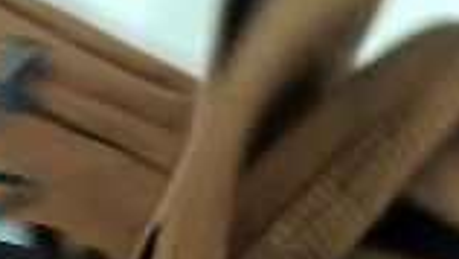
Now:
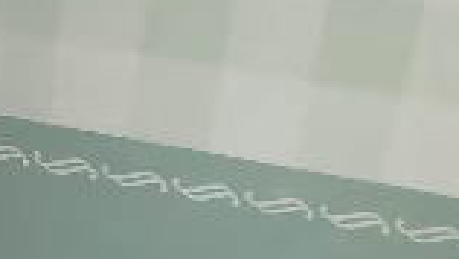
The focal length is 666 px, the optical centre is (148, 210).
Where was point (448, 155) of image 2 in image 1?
out of view
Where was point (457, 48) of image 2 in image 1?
out of view
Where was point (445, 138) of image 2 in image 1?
out of view
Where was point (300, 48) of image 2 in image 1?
out of view
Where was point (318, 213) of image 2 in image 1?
out of view
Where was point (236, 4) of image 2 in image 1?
out of view
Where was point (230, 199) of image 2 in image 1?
out of view
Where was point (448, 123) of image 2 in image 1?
out of view
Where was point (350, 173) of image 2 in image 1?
out of view
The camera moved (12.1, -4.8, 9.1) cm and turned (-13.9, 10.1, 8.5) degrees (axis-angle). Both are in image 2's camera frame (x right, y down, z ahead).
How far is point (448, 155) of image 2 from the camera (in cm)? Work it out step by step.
In image 1: out of view, so can't triangulate
Depth by eye: about 31.1 cm
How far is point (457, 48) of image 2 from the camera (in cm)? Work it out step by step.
In image 1: out of view, so can't triangulate
Depth by eye: about 29.9 cm
